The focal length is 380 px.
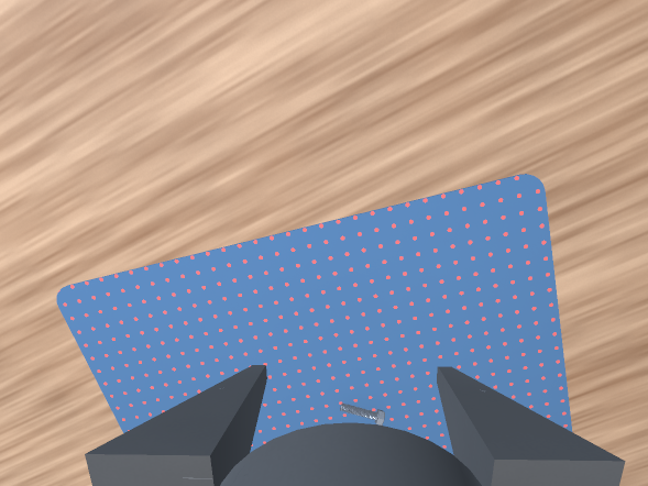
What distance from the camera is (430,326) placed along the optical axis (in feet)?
0.72

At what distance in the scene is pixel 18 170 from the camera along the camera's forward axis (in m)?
0.21

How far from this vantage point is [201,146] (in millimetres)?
201

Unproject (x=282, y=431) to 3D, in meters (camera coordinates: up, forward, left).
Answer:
(-0.122, 0.249, 0.027)

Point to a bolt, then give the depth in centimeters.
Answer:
[364, 412], 23.3 centimeters

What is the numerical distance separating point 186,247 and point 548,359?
219mm

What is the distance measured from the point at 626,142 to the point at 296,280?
0.18 metres

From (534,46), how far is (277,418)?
0.826 feet

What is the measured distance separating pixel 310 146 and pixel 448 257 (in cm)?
9.5

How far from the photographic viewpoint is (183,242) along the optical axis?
21.8 cm

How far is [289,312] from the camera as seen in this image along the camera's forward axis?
22.4 centimetres

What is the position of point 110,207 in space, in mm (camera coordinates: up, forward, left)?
(19, 216, 116)

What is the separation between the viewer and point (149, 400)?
0.823 feet

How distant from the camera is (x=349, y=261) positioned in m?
0.21

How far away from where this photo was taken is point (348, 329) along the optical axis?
223 mm
